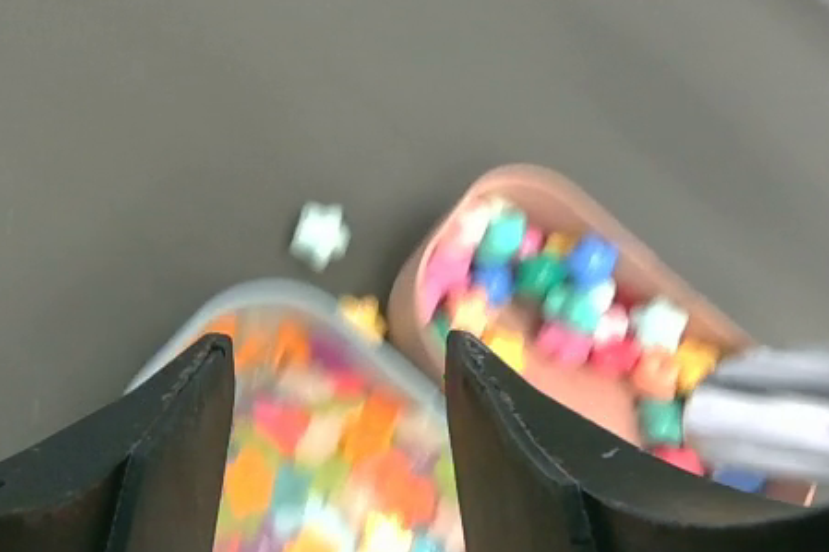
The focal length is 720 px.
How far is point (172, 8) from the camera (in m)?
0.332
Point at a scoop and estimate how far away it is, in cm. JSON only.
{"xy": [822, 414], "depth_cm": 26.6}
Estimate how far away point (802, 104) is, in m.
0.441
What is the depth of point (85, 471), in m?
0.079
